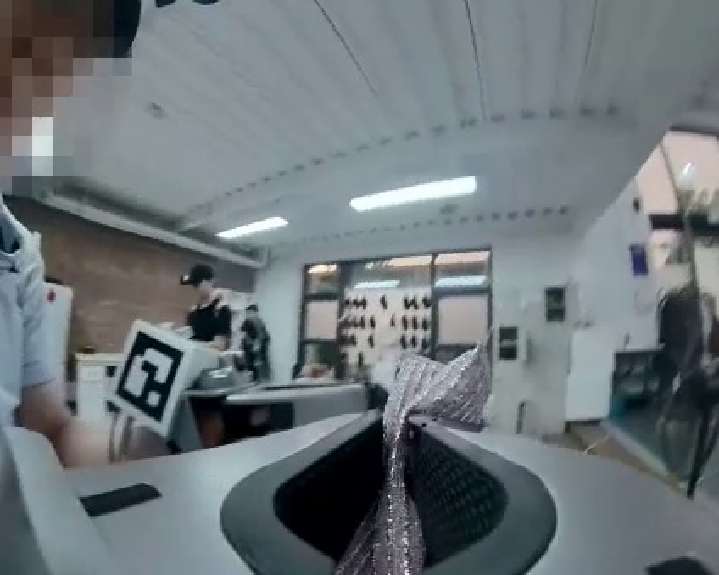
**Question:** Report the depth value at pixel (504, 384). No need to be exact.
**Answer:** around 258 cm

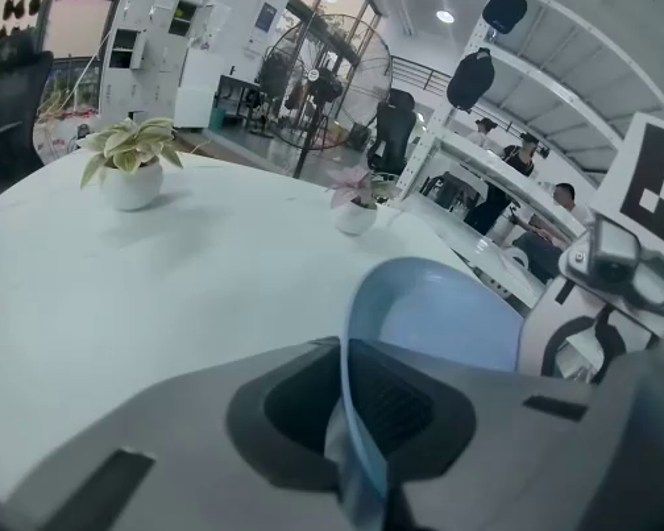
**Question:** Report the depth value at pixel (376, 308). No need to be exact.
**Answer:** around 16 cm

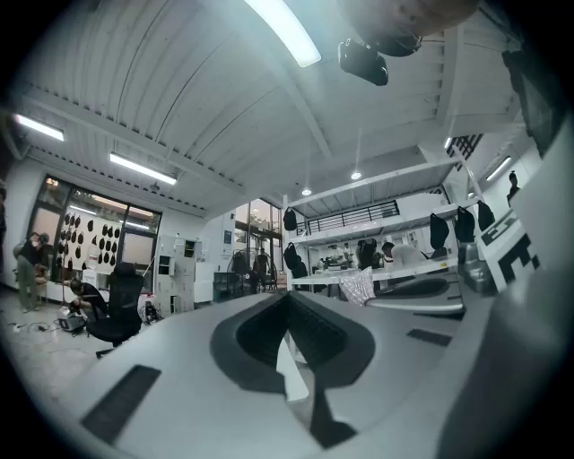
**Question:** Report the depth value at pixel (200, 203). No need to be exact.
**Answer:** around 324 cm

